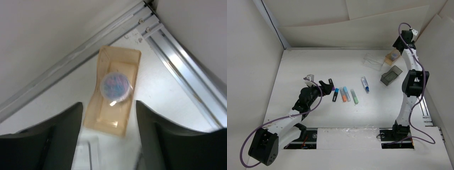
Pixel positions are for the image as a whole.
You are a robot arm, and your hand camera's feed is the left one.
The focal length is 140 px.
fingertip plane to the aluminium rail at (177, 53) ... 190 mm
the aluminium rail at (177, 53) side relative to gripper (left/right) ... Right
